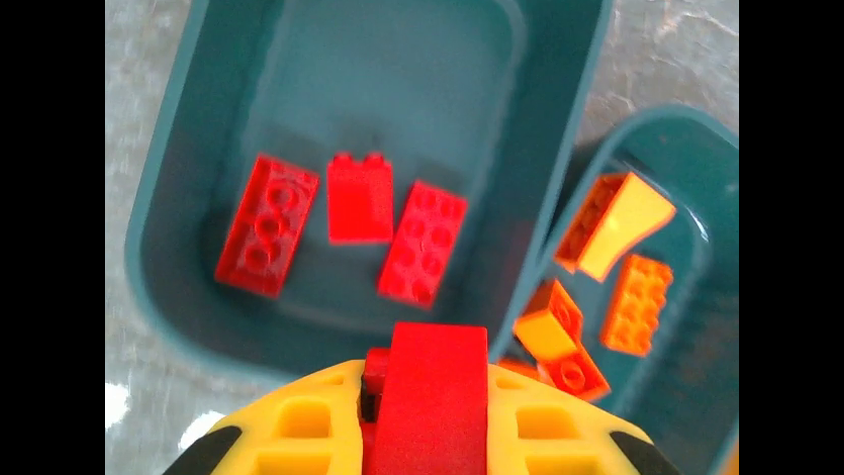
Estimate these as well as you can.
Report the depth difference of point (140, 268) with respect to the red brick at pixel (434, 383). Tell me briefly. My estimate is 8.3 cm.
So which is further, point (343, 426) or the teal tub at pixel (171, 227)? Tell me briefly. The teal tub at pixel (171, 227), I'd say.
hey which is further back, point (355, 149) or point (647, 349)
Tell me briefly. point (647, 349)
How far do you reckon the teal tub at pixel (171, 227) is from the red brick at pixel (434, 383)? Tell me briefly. approx 15.2 cm
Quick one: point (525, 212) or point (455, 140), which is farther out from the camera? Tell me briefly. Farther: point (455, 140)
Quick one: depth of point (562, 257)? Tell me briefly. Looks like 24.9 cm.
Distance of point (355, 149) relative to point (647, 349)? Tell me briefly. approx 23.3 cm
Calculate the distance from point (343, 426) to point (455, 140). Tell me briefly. About 19.8 cm apart.
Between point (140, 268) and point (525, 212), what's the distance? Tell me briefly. About 16.5 cm, straight-line.
